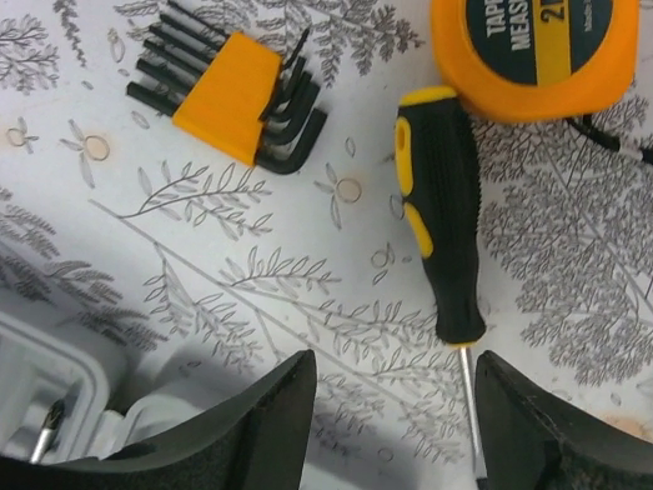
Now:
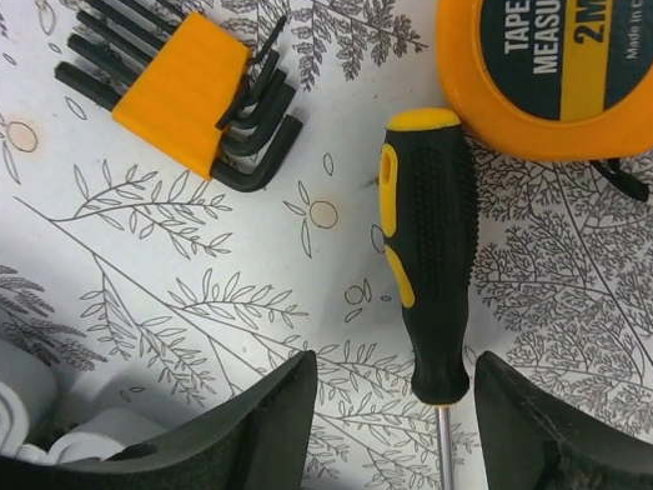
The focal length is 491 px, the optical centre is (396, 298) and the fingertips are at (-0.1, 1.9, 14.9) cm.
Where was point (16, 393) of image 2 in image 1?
[101, 365]
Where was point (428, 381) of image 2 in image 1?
[451, 324]
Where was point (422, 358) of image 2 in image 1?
[443, 303]
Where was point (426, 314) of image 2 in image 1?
[444, 259]
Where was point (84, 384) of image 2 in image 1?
[147, 363]
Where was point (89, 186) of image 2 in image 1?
[151, 184]
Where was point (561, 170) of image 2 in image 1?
[544, 134]
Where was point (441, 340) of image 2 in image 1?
[458, 283]
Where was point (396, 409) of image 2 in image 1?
[423, 361]
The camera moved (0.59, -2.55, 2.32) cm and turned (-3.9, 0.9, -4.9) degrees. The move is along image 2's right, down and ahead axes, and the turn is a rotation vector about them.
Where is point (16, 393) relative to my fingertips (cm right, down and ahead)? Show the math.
In image 1: (101, 365)
Lens distortion: small
Corrected for the turn = (101, 365) rotated by (3.9, -0.9, 4.9) degrees = (89, 306)
Parallax in y = 306 - 393 = -87 px
Pixels from centre = 306 - 298 = 8 px
Depth = (focal length * move down - pixels from centre * move ahead) / parallax = (491 * (-2.55) - 8 * 2.32) / (-87) = (-1252.05 - 18.56) / (-87) = -1270.61 / (-87) = 14.6 cm
Right of the camera ~ -11.5 cm
Down from the camera ~ 2.9 cm
From the fingertips = (right, down, depth) - fingertips = (-11.5, 2.9, 14.6) - (-0.1, 1.9, 14.9) = (-11.4, 1.0, -0.3) cm
Between the fingers? no
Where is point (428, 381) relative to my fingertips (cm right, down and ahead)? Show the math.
In image 1: (451, 324)
Lens distortion: small
Corrected for the turn = (451, 324) rotated by (3.9, -0.9, 4.9) degrees = (442, 295)
Parallax in y = 295 - 381 = -86 px
Pixels from centre = 295 - 298 = -3 px
Depth = (focal length * move down - pixels from centre * move ahead) / parallax = (491 * (-2.55) - (-3) * 2.32) / (-86) = (-1252.05 - (-6.96)) / (-86) = -1245.09 / (-86) = 14.5 cm
Right of the camera = (x - centre x) * depth / focal length = (428 - 396) * 14.5 / 491 = 0.9 cm
Down from the camera = (y - centre y) * depth / focal length = (381 - 298) * 14.5 / 491 = 2.5 cm
From the fingertips = (right, down, depth) - fingertips = (0.9, 2.5, 14.5) - (-0.1, 1.9, 14.9) = (1.0, 0.6, -0.4) cm
Between the fingers? yes
